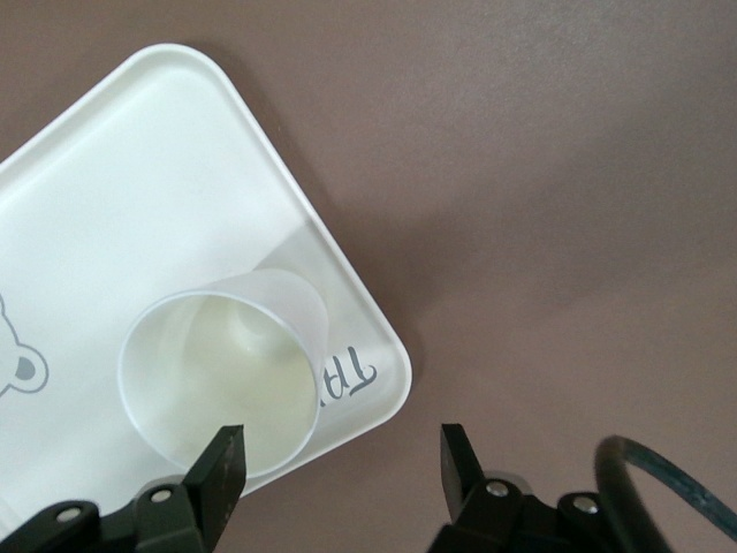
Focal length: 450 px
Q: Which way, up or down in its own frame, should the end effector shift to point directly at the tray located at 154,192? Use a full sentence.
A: To aim directly at the tray located at 154,192, the end effector must shift, in its own frame, up.
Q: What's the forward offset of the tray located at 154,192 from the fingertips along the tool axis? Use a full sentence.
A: The fingertips would draw level with the tray located at 154,192 after a forward move of 8.0cm.
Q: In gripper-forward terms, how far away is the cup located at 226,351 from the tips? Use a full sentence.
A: To be level with the cup located at 226,351, the gripper must still advance 6.5cm.
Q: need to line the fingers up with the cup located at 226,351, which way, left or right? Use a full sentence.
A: Relative to the gripper, the cup located at 226,351 is on the left.
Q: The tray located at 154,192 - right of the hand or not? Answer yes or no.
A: no
